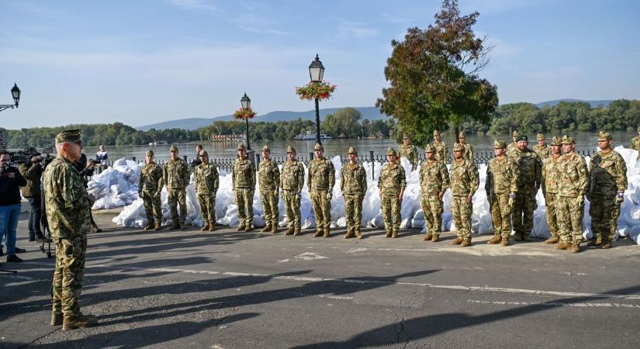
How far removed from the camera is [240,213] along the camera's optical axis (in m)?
11.6

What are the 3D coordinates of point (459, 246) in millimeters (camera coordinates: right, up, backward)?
(2647, -1360, -9023)

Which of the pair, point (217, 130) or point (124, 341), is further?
point (217, 130)

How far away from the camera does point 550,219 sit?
899 centimetres

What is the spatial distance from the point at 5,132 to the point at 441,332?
43.6 meters

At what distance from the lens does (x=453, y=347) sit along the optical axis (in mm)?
4516

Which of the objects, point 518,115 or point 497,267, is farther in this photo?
point 518,115

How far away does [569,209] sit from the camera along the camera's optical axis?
841cm

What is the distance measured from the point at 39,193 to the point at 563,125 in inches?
2520

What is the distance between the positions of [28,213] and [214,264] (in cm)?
1017

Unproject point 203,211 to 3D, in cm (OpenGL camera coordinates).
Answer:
(-289, -91, -1180)

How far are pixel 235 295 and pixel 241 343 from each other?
1602 millimetres

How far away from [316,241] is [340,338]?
5177 mm

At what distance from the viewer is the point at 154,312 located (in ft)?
18.9

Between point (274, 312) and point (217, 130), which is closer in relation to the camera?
point (274, 312)

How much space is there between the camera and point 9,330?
5324 millimetres

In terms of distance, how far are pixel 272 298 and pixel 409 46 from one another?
16.3 m

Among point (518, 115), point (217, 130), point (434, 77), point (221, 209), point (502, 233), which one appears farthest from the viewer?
point (217, 130)

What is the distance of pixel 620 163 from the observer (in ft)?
27.8

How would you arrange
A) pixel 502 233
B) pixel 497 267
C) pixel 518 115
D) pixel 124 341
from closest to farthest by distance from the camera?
pixel 124 341 < pixel 497 267 < pixel 502 233 < pixel 518 115

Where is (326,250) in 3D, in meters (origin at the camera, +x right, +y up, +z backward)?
(0.13, -1.44, -8.98)

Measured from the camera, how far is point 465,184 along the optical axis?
926 cm

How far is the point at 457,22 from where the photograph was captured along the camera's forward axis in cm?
2017
